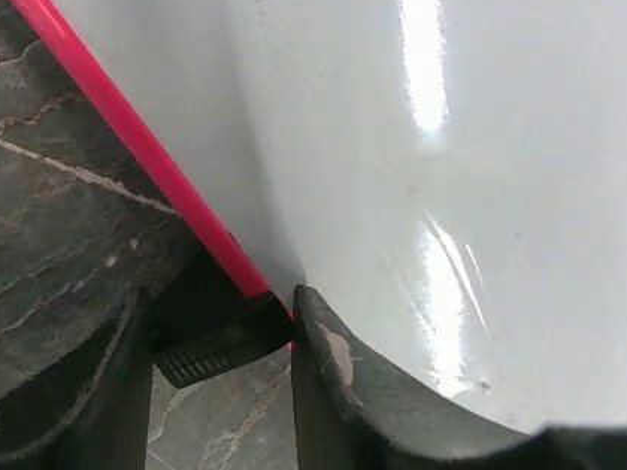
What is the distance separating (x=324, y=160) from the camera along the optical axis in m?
0.157

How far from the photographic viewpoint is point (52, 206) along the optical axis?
13.7 cm

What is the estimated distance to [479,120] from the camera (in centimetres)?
17.0

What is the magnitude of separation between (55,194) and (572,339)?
15.2 centimetres

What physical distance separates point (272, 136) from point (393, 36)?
0.123 feet

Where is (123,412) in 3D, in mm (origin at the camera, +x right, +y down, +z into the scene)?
(-28, 26, 93)

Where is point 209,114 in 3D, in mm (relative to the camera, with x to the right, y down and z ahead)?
(-24, -27, 143)

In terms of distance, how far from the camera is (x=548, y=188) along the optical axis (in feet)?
0.600

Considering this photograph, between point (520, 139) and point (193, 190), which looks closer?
point (193, 190)

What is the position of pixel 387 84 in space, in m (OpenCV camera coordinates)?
(0.017, -0.036, 0.158)

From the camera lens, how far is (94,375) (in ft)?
0.296

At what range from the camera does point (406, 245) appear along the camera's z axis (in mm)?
172

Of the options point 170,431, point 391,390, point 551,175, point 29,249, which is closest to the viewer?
point 391,390

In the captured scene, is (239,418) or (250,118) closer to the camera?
(250,118)

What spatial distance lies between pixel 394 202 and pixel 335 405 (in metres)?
0.088

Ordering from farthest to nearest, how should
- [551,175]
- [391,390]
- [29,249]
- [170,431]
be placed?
[551,175] → [170,431] → [29,249] → [391,390]

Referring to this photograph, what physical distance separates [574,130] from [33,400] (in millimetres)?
153

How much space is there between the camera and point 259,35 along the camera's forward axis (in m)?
0.143

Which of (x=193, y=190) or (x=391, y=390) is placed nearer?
(x=391, y=390)

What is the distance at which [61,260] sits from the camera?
0.457 feet

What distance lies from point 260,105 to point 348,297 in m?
0.056

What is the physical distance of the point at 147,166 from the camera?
14.3cm

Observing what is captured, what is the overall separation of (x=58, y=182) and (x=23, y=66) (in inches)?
1.03
